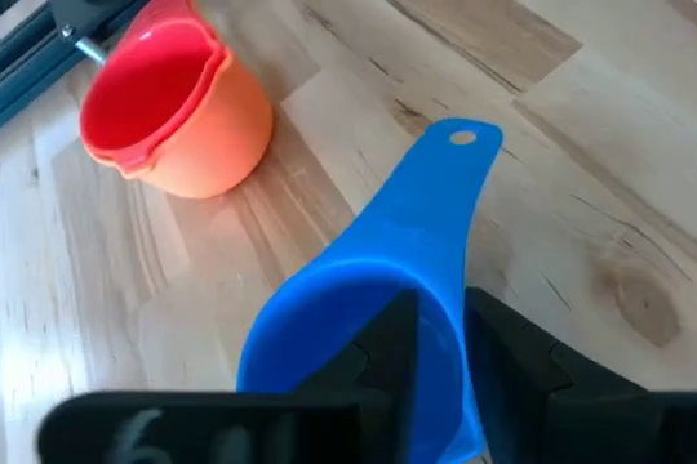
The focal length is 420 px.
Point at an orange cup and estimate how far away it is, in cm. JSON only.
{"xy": [176, 115], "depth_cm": 18.1}
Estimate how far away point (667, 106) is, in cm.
17.0
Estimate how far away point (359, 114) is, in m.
0.225
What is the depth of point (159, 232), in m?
0.241
